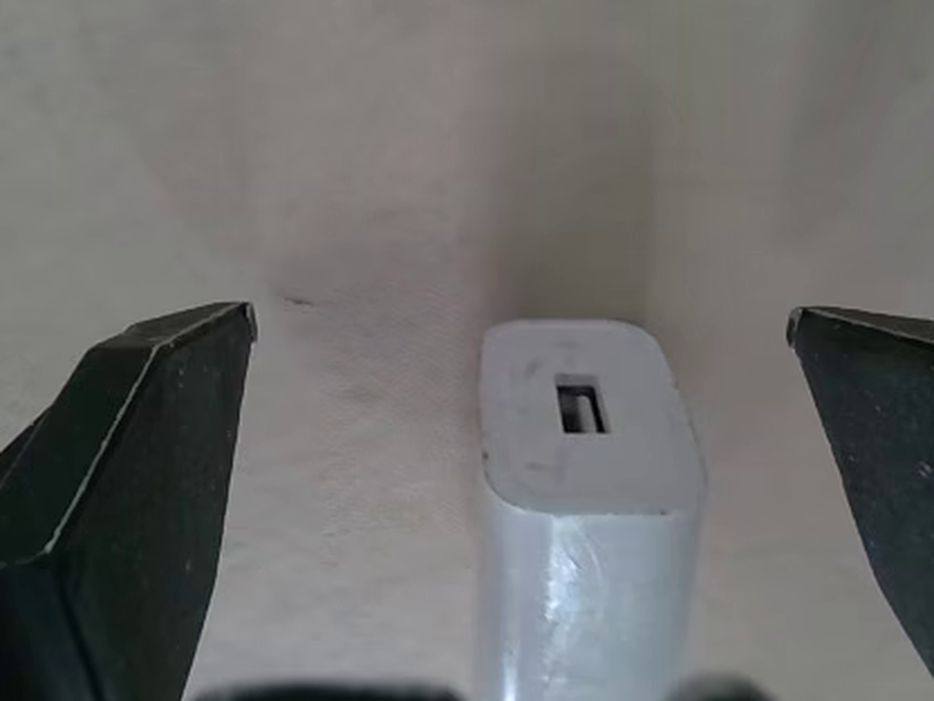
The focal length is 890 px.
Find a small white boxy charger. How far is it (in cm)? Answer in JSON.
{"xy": [590, 446], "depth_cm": 9.7}
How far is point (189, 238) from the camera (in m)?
0.116
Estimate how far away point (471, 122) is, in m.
0.111
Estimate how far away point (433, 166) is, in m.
0.113
